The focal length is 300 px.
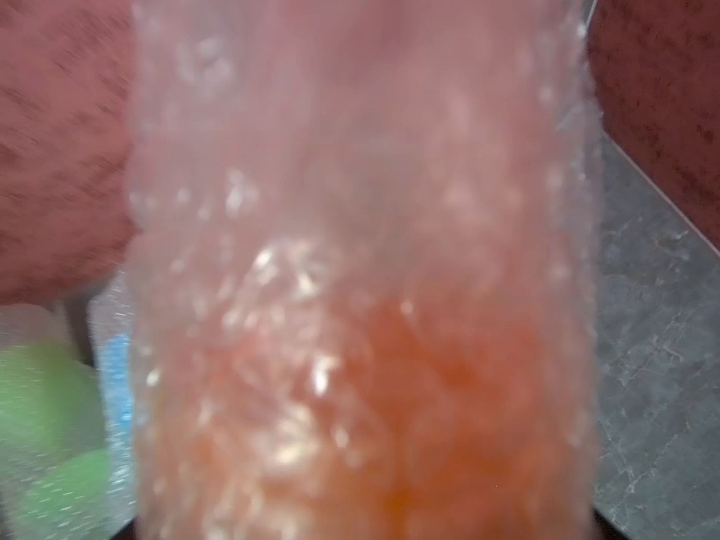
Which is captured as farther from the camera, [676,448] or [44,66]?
[44,66]

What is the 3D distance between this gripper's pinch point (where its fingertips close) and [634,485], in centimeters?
26.4

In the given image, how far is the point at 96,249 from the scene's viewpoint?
45.4 cm

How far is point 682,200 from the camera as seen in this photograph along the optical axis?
308mm

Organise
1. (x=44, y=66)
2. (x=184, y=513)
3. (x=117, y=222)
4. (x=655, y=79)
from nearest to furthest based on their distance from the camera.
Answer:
(x=184, y=513) → (x=44, y=66) → (x=655, y=79) → (x=117, y=222)

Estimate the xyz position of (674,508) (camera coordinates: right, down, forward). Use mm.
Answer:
(227, 160, 219)

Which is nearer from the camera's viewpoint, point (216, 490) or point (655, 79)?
point (216, 490)

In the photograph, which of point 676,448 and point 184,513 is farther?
point 676,448

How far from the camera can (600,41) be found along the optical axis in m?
0.347

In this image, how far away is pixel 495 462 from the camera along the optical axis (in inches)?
3.04

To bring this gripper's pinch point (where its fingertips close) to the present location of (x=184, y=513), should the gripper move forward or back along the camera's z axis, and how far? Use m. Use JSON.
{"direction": "back", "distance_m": 0.035}

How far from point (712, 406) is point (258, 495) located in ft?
1.088

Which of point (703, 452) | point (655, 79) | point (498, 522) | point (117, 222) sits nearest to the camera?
point (498, 522)

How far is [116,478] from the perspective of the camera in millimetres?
260

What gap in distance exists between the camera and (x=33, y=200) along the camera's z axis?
36.1 centimetres

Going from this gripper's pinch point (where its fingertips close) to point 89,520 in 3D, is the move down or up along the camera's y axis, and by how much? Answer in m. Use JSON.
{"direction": "down", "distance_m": 0.150}

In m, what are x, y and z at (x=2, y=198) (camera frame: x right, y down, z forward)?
(-0.410, -0.077, 0.348)

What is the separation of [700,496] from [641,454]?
0.037 meters

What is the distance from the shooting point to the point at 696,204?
0.303m

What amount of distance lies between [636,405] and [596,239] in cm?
14.1

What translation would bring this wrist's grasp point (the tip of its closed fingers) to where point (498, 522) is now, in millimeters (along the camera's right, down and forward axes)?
(36, 13, -15)

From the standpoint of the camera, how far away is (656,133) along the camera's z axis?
0.322 m

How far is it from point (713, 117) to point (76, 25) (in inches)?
21.89

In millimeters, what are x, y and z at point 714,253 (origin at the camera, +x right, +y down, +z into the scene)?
(318, -14, 268)

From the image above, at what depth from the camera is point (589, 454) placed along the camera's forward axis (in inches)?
9.45

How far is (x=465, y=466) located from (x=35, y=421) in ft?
1.357

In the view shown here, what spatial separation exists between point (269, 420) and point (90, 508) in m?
0.273
